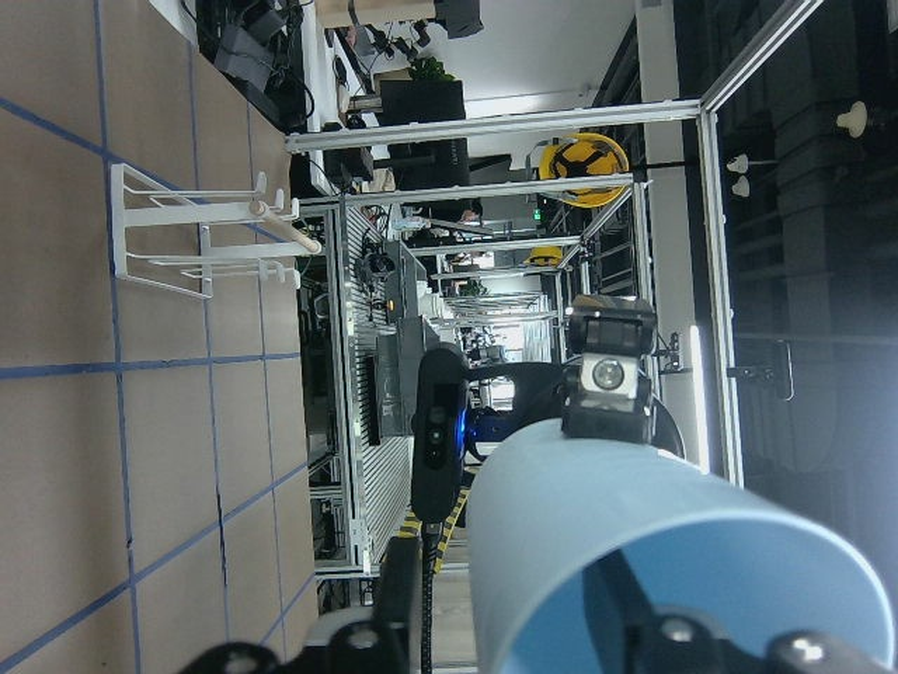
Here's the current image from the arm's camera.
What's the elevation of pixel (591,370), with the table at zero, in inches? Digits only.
17
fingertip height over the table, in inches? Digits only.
16
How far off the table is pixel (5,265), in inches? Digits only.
0
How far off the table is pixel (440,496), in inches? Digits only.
15
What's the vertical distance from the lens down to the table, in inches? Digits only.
16
